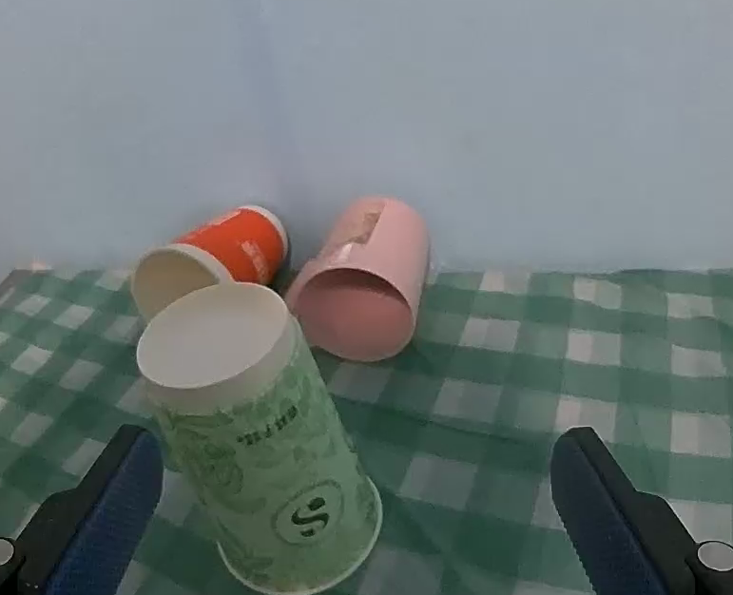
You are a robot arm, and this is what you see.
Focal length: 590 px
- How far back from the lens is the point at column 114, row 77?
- 42 cm
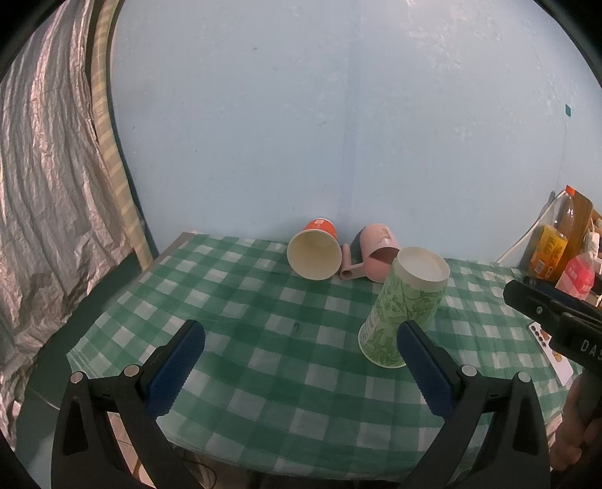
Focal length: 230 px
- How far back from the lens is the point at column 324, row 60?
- 29 cm
